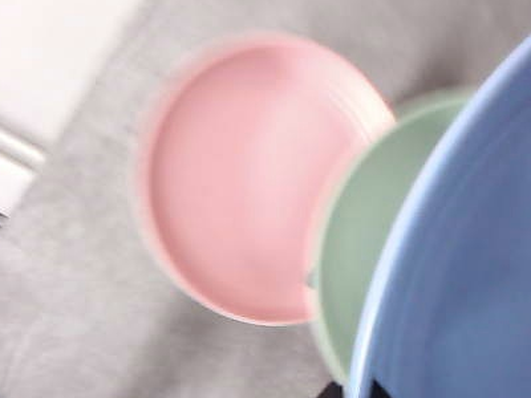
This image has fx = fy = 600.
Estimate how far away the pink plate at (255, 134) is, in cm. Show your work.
Physical size ≈ 19.8 cm
Opposite edges: (198, 298), (308, 40)
Apparent size = √((308 - 198)² + (298 - 40)²) = 280 px
Distance from the camera = focal length × physical size / apparent size = 600 × 19.8 / 280 = 42.4 cm
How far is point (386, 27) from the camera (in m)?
0.553
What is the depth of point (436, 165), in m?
0.104
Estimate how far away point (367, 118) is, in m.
0.430
